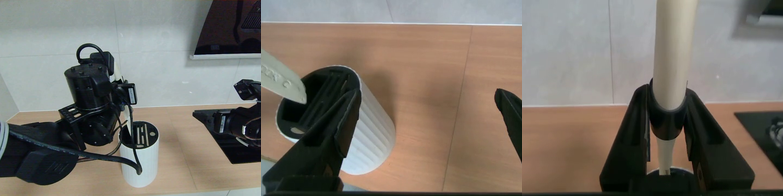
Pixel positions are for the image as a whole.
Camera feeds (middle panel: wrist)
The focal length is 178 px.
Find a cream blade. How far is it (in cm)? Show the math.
Pixel: (268, 67)
Edges: (262, 86), (279, 62)
Apparent span = √((279 − 262)² + (86 − 62)²) = 29 px
Actual span ≈ 3.8 cm
Depth = focal length × actual span ÷ apparent span = 178 × 3.8 ÷ 29 = 23.3 cm
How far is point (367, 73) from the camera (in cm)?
58.0
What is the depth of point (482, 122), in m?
0.416
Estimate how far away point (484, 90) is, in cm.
46.4
